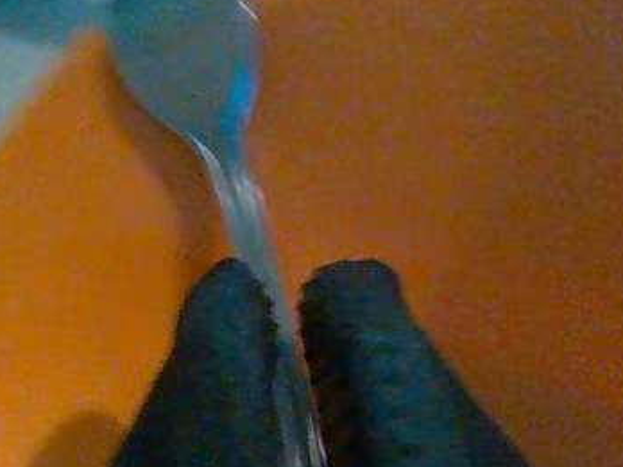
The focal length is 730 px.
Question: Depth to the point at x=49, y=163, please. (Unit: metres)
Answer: Approx. 0.128 m

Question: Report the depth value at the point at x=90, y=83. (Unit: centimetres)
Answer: Approx. 13.0 cm

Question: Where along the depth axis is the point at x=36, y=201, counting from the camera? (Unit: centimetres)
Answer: Approx. 12.7 cm

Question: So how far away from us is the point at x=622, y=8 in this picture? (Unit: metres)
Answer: Approx. 0.104 m

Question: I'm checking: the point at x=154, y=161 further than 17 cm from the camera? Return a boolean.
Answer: False

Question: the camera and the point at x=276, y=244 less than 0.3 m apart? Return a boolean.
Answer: True

